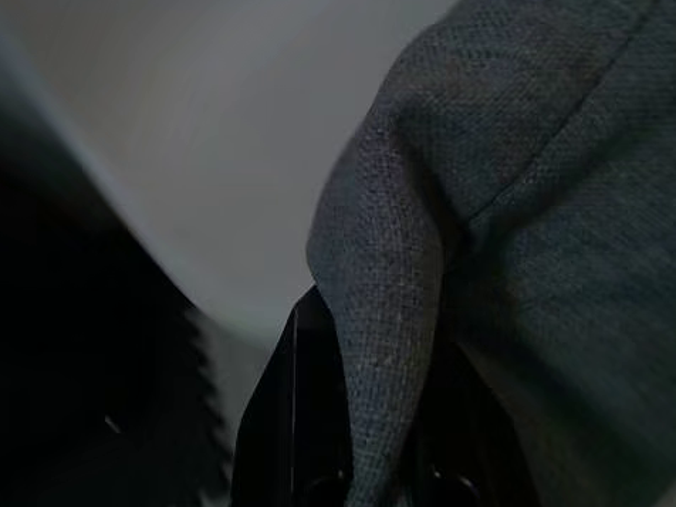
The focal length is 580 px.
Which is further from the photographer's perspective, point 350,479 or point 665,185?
point 665,185

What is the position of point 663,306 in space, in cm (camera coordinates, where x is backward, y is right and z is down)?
(-10.3, 5.7, 0.9)

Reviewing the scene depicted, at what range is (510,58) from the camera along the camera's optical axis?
82 millimetres

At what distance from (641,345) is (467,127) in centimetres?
5.5

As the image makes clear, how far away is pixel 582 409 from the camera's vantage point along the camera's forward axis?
0.354 ft

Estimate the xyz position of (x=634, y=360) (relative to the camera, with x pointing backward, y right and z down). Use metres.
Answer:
(-0.107, 0.053, 0.019)

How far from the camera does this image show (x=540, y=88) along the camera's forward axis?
0.081 meters

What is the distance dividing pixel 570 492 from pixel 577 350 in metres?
0.025

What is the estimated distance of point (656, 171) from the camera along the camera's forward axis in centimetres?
9.2

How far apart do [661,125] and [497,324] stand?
4.1cm

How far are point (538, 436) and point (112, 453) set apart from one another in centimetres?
89.1

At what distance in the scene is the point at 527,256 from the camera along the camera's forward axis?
0.100 metres

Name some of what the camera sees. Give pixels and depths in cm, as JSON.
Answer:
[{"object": "woven cloth", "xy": [537, 172], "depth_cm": 8.6}]

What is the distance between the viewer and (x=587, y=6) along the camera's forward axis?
81 mm

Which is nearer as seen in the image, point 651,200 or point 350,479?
point 350,479

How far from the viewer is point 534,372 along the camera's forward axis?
0.345 feet

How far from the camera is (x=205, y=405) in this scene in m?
0.864
